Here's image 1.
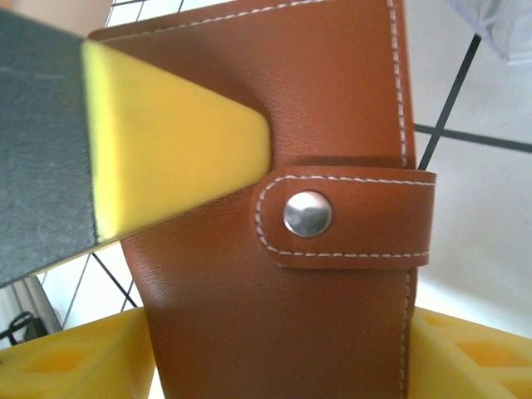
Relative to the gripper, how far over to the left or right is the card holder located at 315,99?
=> right 0.9 cm
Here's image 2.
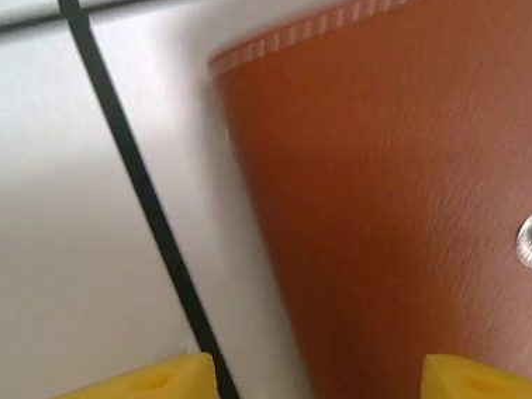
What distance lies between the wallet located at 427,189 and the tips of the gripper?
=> 3.9 cm
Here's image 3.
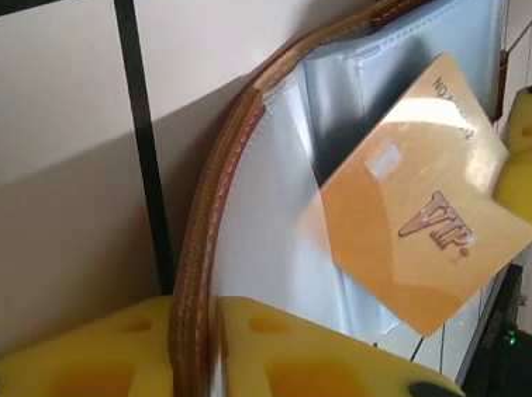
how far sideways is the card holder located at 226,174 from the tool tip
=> right 0.4 cm
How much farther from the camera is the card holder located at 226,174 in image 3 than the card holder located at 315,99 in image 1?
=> 2.6 cm
